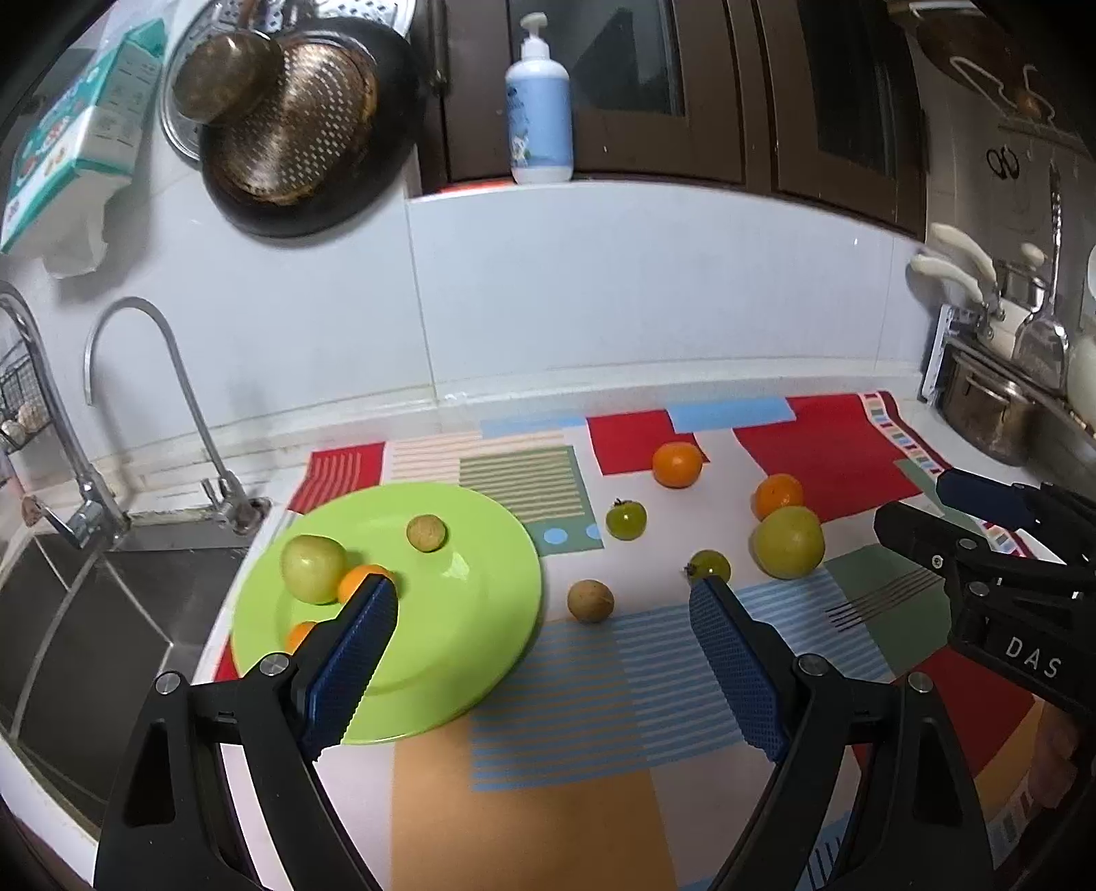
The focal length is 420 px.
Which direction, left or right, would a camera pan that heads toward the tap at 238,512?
Left
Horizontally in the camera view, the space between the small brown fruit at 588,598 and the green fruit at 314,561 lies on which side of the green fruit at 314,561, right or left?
Right
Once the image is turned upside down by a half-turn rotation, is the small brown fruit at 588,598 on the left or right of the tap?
Left
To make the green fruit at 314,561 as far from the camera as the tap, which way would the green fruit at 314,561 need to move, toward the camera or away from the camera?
Away from the camera
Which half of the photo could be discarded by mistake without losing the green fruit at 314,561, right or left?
Right
